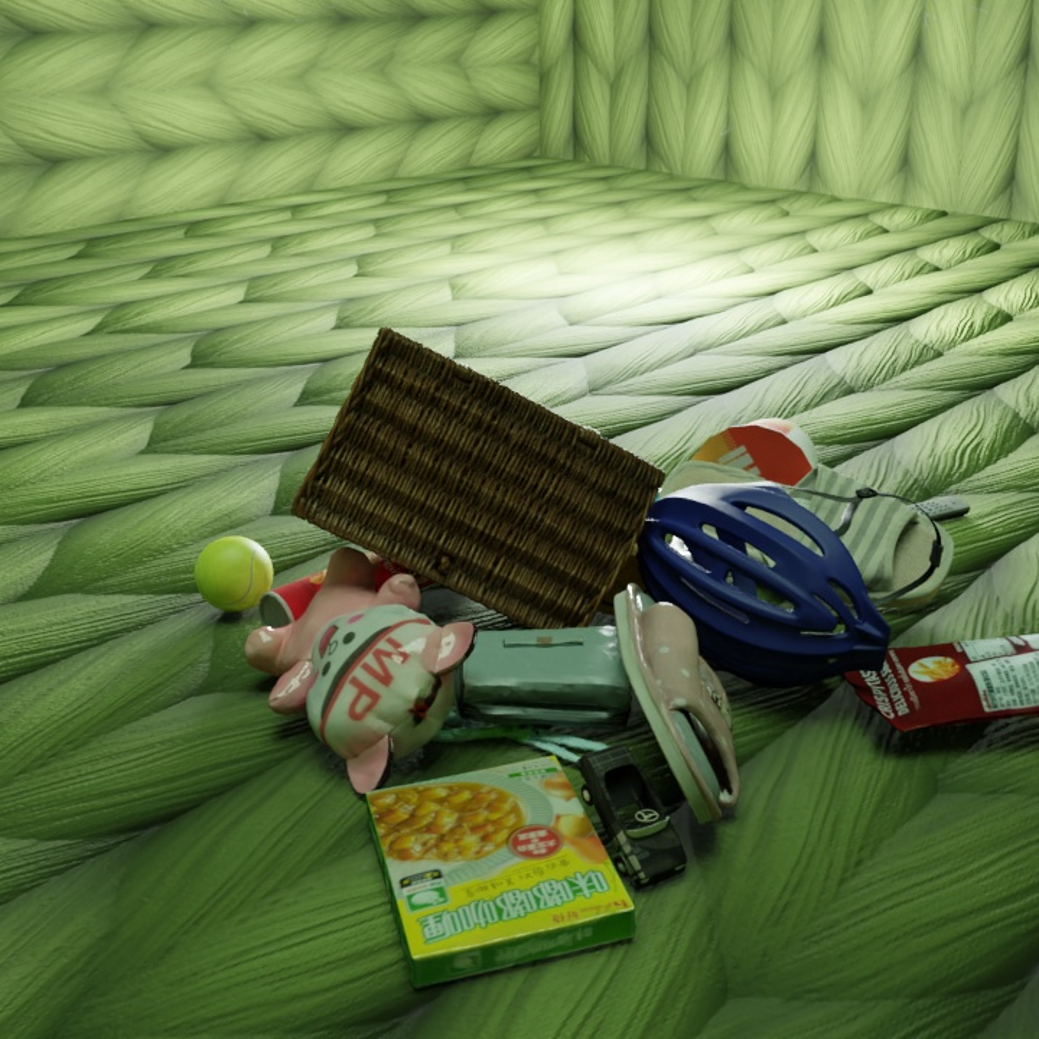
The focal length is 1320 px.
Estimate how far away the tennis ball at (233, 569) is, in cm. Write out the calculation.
Opposite edges: (193, 574), (274, 574)
Actual size across the view ≈ 7.0 cm
Size in the image = 274 - 193 = 81 px
Distance from the camera = focal length · actual size / size in the image = 1320 · 7.0 / 81 = 114.1 cm
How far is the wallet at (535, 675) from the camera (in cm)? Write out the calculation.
Opposite edges: (458, 678), (627, 678)
Actual size across the view ≈ 12.7 cm
Size in the image = 627 - 458 = 169 px
Distance from the camera = focal length · actual size / size in the image = 1320 · 12.7 / 169 = 99.2 cm
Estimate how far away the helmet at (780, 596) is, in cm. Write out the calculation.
Opposite edges: (679, 490), (840, 674)
Actual size across the view ≈ 19.8 cm
Size in the image = √((840 - 679)² + (674 - 490)²) = 244 px
Distance from the camera = focal length · actual size / size in the image = 1320 · 19.8 / 244 = 107.1 cm
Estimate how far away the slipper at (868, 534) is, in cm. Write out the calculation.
Opposite edges: (665, 482), (951, 565)
Actual size across the view ≈ 27.0 cm
Size in the image = √((951 - 665)² + (565 - 482)²) = 298 px
Distance from the camera = focal length · actual size / size in the image = 1320 · 27.0 / 298 = 119.6 cm
